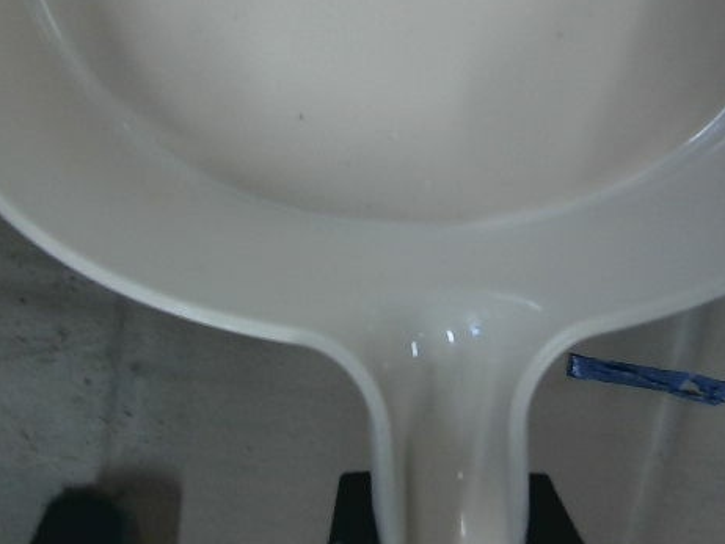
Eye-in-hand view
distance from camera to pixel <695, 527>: 34.4 centimeters
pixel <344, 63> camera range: 18.2 centimeters
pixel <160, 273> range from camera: 14.3 centimeters
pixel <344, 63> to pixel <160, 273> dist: 7.4 centimeters
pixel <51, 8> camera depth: 17.7 centimeters
